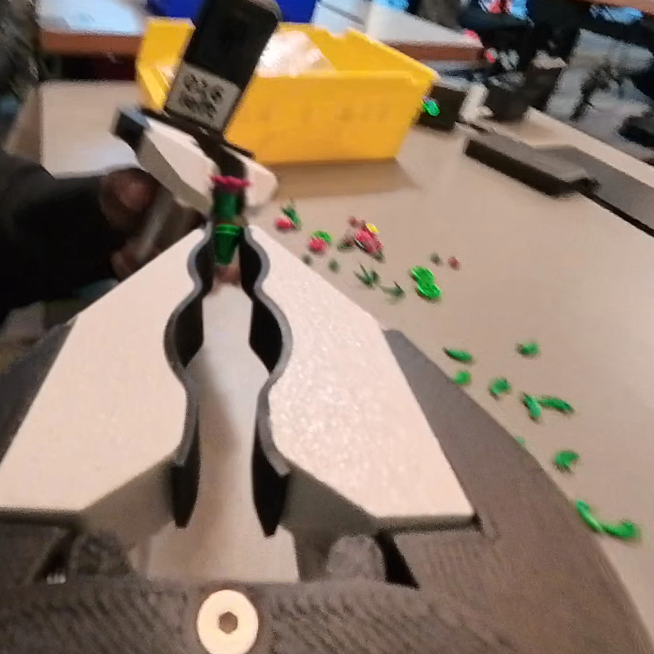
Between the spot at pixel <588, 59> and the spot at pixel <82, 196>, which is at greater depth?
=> spot at pixel <588, 59>
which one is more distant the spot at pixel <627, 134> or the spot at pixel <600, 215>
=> spot at pixel <627, 134>
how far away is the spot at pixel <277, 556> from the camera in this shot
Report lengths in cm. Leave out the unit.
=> 24.3
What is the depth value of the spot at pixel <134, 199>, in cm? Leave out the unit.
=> 24.3
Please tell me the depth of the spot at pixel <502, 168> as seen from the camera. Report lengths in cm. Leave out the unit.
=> 64.0
